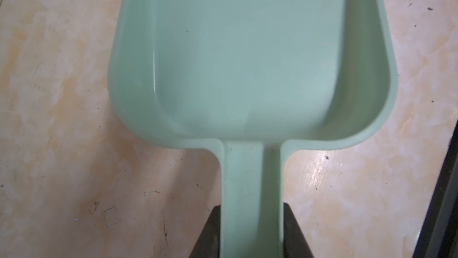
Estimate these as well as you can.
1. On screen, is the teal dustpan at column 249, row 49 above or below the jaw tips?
above
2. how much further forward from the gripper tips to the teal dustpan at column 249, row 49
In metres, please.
0.072 m
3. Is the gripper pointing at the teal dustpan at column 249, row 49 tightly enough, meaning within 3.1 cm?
no
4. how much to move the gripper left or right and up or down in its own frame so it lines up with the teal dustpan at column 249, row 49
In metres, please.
right: 0.003 m, up: 0.064 m
